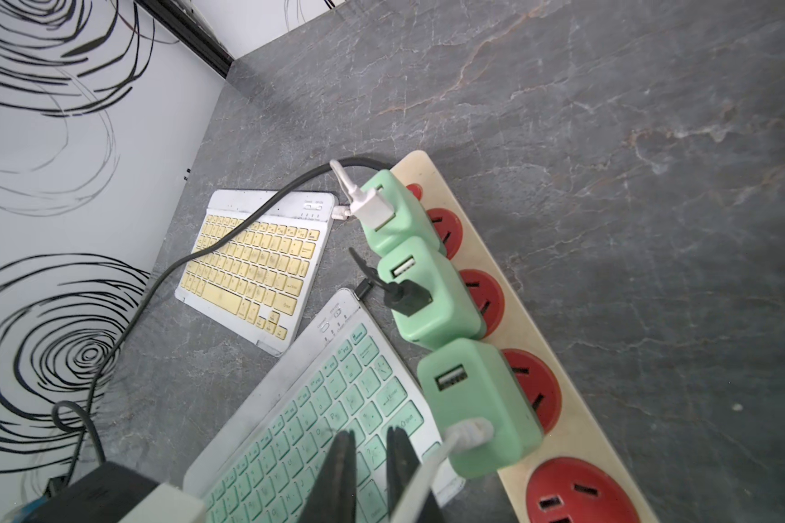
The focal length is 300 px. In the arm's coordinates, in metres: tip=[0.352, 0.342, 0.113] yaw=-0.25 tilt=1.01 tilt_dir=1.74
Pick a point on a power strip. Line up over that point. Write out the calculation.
Power strip: at (476, 263)
Spot straight below the gripper: (467, 432)
Error right in the image ~ 0.024 m
Error up in the image ~ 0.079 m
Image right, in the arm's axes = (cos(yaw), sin(yaw)) = (cos(-0.25), sin(-0.25)) = (0.969, -0.247)
Image up, in the arm's axes = (-sin(yaw), cos(yaw)) = (0.247, 0.969)
Move = error right * image right + error up * image up = 0.024 * (0.969, -0.247) + 0.079 * (0.247, 0.969) = (0.043, 0.071) m
Goal = tip + move = (0.352, 0.342) + (0.043, 0.071) = (0.395, 0.413) m
Distance to move = sqrt(0.043**2 + 0.071**2) = 0.083 m
Already lined up (within 0.02 m)? 0.083 >= 0.02, so no
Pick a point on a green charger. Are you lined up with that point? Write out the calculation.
Green charger: at (476, 404)
Spot straight below the gripper: (467, 432)
Error right in the image ~ 0.027 m
Error up in the image ~ 0.011 m
Image right, in the arm's axes = (cos(yaw), sin(yaw)) = (cos(-0.25), sin(-0.25)) = (0.969, -0.247)
Image up, in the arm's axes = (-sin(yaw), cos(yaw)) = (0.247, 0.969)
Move = error right * image right + error up * image up = 0.027 * (0.969, -0.247) + 0.011 * (0.247, 0.969) = (0.029, 0.004) m
Goal = tip + move = (0.352, 0.342) + (0.029, 0.004) = (0.381, 0.346) m
Distance to move = sqrt(0.029**2 + 0.004**2) = 0.029 m
Lined up (within 0.02 m)? 0.029 >= 0.02, so no
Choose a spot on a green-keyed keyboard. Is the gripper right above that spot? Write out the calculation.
Green-keyed keyboard: at (321, 404)
Spot straight below the gripper: (467, 432)
Error right in the image ~ -0.107 m
Error up in the image ~ 0.014 m
Image right, in the arm's axes = (cos(yaw), sin(yaw)) = (cos(-0.25), sin(-0.25)) = (0.969, -0.247)
Image up, in the arm's axes = (-sin(yaw), cos(yaw)) = (0.247, 0.969)
Move = error right * image right + error up * image up = -0.107 * (0.969, -0.247) + 0.014 * (0.247, 0.969) = (-0.100, 0.040) m
Goal = tip + move = (0.352, 0.342) + (-0.100, 0.040) = (0.252, 0.382) m
Distance to move = sqrt((-0.100)**2 + 0.040**2) = 0.108 m
Lined up (within 0.02 m)? 0.108 >= 0.02, so no
